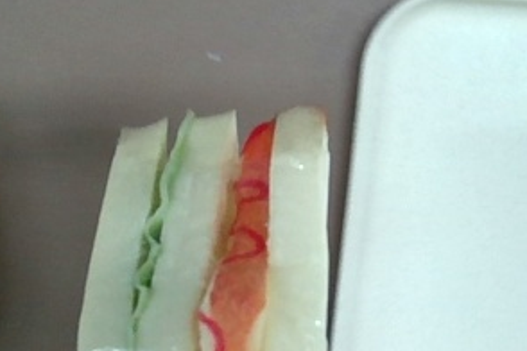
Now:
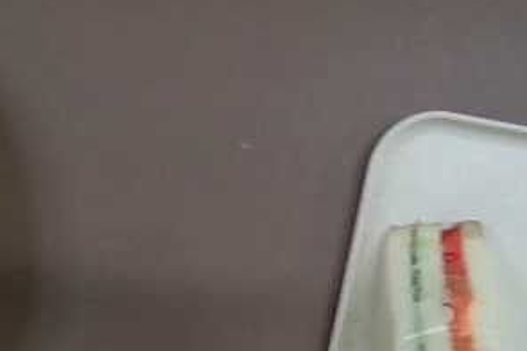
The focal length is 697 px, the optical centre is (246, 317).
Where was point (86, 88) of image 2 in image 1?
[17, 11]
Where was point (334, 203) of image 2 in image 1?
[326, 112]
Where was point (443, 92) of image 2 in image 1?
out of view
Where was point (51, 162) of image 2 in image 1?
out of view
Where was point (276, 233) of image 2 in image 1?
hidden
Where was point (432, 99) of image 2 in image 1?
out of view
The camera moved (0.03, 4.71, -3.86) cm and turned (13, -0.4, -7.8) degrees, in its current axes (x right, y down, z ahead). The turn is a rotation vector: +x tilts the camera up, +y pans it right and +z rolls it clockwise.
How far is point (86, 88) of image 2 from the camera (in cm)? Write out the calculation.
In image 1: (17, 11)
Lens distortion: small
Corrected for the turn = (17, 11) rotated by (-13, 0.4, 7.8) degrees = (69, 160)
Shift in y = 160 − 88 = 72 px
Pixels from centre = 160 − 317 = -157 px
Depth = (focal length × move down − pixels from centre × move ahead) / shift = (697 × 4.71 − (-157) × (-3.86)) / 72 = (3282.87 − 606.02) / 72 = 2676.85 / 72 = 37.2 cm
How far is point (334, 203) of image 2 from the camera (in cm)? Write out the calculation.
In image 1: (326, 112)
Lens distortion: small
Corrected for the turn = (326, 112) rotated by (-13, 0.4, 7.8) degrees = (343, 288)
Shift in y = 288 − 203 = 85 px
Pixels from centre = 288 − 317 = -29 px
Depth = (focal length × move down − pixels from centre × move ahead) / shift = (697 × 4.71 − (-29) × (-3.86)) / 85 = (3282.87 − 111.94) / 85 = 3170.93 / 85 = 37.3 cm
